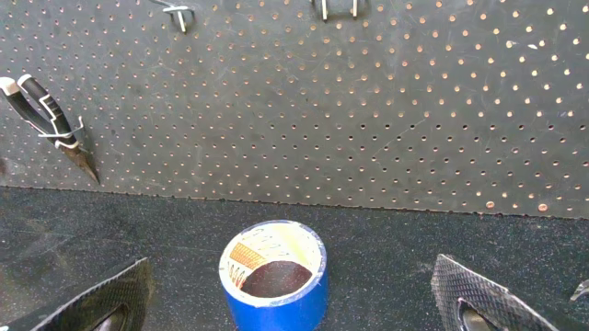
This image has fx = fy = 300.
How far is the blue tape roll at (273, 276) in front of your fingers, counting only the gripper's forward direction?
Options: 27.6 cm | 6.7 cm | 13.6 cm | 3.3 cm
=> 13.6 cm
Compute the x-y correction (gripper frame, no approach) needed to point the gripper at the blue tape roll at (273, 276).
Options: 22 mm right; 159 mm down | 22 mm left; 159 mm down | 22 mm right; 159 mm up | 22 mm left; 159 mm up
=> 22 mm left; 159 mm down
